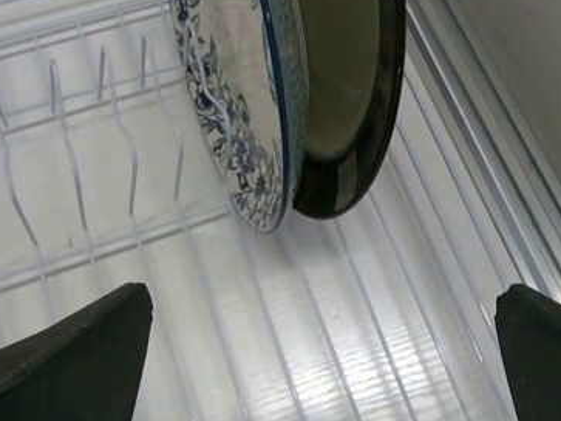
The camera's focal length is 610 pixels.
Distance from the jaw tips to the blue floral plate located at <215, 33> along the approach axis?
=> 9.7 in
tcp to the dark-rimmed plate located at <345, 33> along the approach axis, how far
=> 6.9 in
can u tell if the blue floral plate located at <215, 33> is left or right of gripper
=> left
